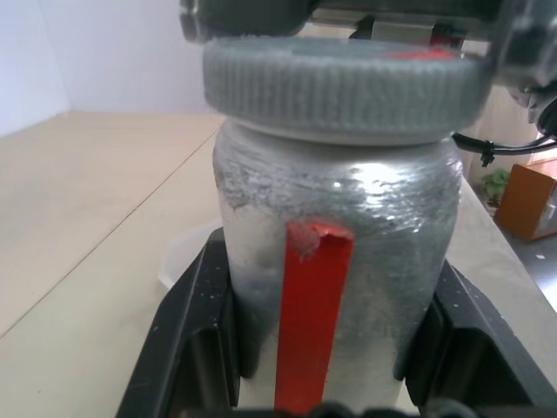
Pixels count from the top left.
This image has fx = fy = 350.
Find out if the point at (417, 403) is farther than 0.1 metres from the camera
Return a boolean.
False
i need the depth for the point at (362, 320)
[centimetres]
5.9 centimetres.
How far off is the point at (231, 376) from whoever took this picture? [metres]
0.066 metres.
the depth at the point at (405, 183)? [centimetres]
5.4 centimetres.
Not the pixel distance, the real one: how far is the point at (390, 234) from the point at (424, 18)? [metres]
0.053 metres.
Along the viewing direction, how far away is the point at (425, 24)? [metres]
0.079 metres.
